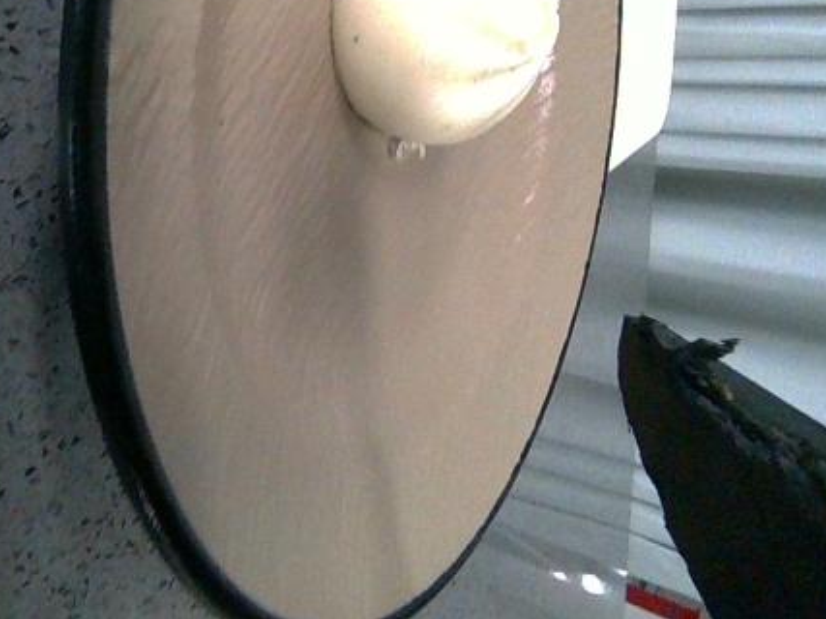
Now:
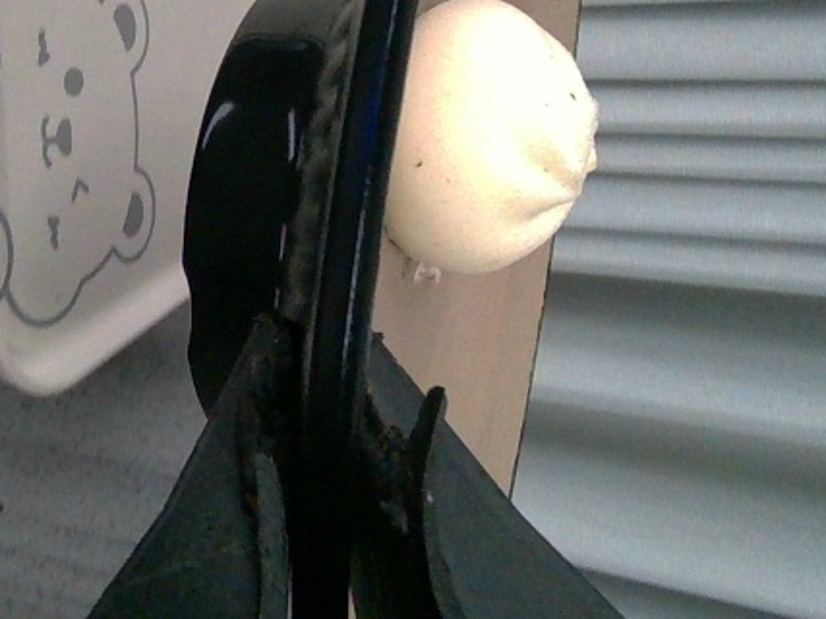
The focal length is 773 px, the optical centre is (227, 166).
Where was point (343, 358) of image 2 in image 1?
on the gripper
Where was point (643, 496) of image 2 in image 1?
out of view
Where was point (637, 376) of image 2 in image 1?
out of view
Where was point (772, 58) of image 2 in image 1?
out of view
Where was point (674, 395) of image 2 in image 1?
out of view
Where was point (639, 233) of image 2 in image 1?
out of view
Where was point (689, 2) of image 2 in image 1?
out of view
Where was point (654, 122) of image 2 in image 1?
out of view
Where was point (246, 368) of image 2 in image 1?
on the gripper
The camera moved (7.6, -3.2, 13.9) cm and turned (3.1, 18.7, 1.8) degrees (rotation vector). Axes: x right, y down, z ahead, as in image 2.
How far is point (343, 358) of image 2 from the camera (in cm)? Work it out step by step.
Same point in image 1: it moves with the camera, so can't triangulate
Depth ≈ 7.4 cm
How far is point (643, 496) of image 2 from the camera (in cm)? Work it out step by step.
Same point in image 1: out of view, so can't triangulate
Depth ≈ 44.6 cm
